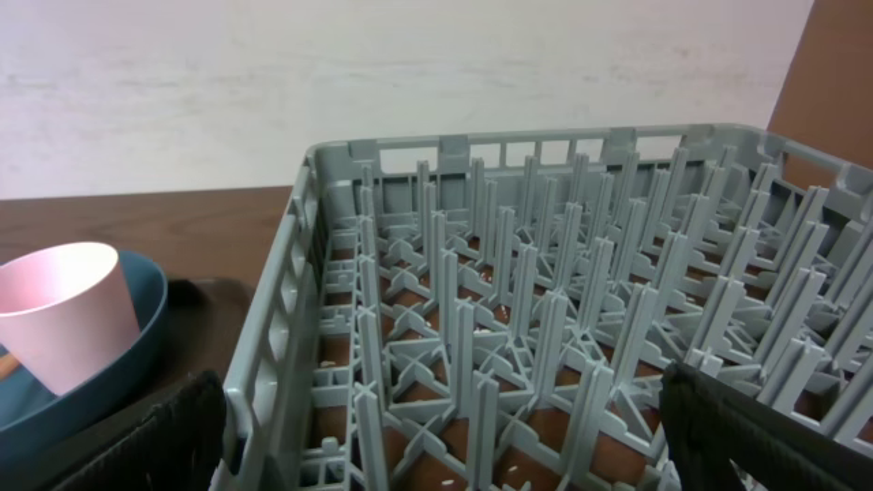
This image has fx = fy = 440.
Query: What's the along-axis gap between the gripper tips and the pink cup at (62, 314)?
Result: roughly 13.5 centimetres
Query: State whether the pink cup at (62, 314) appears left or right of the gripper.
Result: left
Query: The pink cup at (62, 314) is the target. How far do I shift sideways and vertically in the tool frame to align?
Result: 21.1 centimetres left and 6.8 centimetres down
